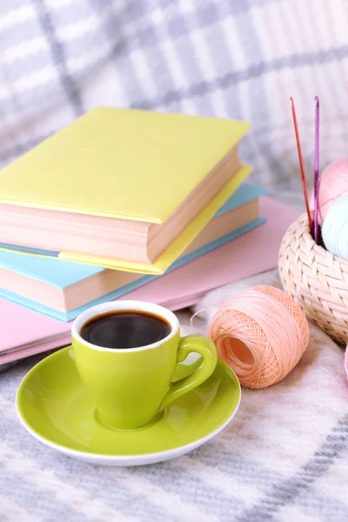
### Can I get the width of the cup of coffee on saucer seen at (129, 388), in millimetres? Roughly is fine. Digits only.
134

### How broad is the green coffee cup seen at (137, 367), in millimetres? Roughly is fine. Digits only.
73

### Between the green saucer seen at (102, 445) and the cup of coffee on saucer seen at (129, 388), how far is it, in millimetres? Roughly is fine. Digits only.
37

### Compute the real length of the green saucer seen at (102, 445). Measure in millimetres. Roughly is fine. Digits only.
128

### I'm about to grab the peach yarn ball seen at (260, 335). How wide is it, in millimetres? Roughly is fine. Digits only.
66

### Depth reading at the peach yarn ball seen at (260, 335), in millimetres? Roughly is fine. Digits only.
730

